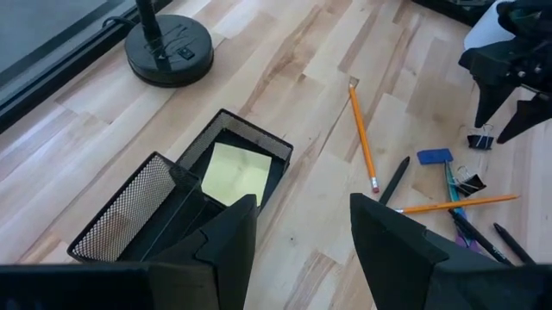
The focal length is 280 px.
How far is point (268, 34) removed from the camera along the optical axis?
1.597ft

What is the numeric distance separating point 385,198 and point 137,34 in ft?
1.41

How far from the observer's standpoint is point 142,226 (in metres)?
0.32

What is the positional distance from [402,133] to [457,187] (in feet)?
0.35

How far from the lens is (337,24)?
1.704ft

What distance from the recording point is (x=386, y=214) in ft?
0.28

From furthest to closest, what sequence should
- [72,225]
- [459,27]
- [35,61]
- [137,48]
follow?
[35,61]
[459,27]
[137,48]
[72,225]

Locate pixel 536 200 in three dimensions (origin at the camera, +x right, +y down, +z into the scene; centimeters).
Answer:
(36.7, 6.1, 39.3)

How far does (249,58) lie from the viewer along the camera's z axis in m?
0.46

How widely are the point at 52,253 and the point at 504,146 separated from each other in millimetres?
625

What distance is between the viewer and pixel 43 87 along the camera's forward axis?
37.6 centimetres

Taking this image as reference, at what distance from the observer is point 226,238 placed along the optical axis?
0.07 meters

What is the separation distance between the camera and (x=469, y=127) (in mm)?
441

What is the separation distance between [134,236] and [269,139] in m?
0.19

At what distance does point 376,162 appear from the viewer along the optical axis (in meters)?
0.39

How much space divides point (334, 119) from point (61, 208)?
36.8cm

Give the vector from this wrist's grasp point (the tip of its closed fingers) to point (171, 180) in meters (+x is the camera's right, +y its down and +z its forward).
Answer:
(-0.132, 0.007, 0.206)

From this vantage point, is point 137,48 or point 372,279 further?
point 137,48

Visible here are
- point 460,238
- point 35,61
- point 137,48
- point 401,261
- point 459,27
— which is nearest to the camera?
point 401,261

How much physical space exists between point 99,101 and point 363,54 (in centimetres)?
42.6

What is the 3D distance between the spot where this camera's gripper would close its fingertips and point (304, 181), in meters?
0.26

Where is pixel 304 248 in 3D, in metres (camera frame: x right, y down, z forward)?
(0.031, 0.108, 0.329)

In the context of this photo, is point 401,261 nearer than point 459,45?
Yes

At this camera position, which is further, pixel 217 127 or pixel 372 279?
pixel 217 127

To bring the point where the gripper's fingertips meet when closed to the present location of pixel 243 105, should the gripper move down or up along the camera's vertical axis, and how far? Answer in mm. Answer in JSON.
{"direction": "up", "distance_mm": 95}

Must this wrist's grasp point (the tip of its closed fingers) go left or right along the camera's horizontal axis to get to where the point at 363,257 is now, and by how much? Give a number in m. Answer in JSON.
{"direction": "right", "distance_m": 0.018}

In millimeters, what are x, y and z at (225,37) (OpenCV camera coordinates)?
(-90, -204, 472)
